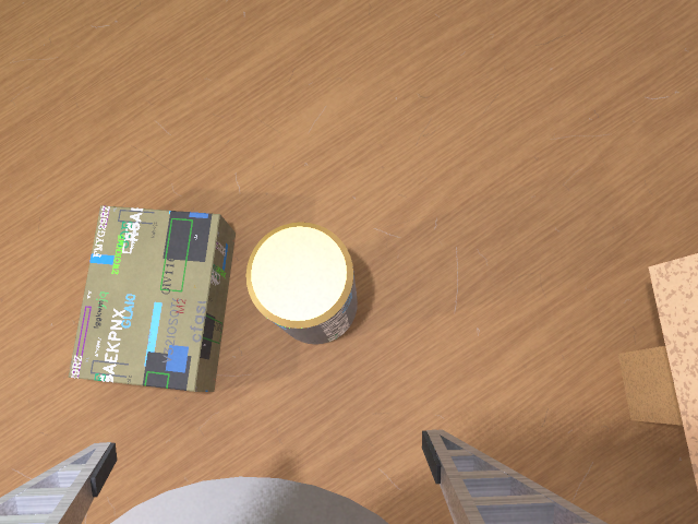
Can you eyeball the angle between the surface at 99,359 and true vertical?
90°.
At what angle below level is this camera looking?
77°.
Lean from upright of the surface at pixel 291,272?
90°.
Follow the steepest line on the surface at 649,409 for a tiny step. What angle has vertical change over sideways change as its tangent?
90°.
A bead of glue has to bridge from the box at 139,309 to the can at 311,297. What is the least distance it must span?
4.1 centimeters.
